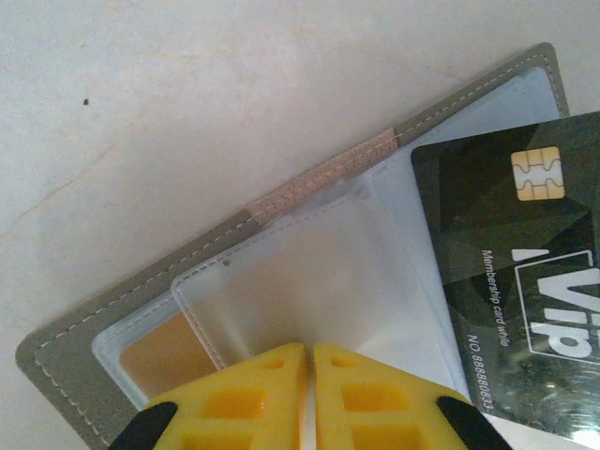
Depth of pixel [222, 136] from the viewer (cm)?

8.8 cm

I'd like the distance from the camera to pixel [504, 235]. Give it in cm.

8.5 cm

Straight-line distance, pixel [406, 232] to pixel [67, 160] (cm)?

8.2 cm

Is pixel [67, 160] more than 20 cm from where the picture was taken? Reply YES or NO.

NO

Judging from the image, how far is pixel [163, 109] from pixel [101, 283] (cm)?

4.3 cm

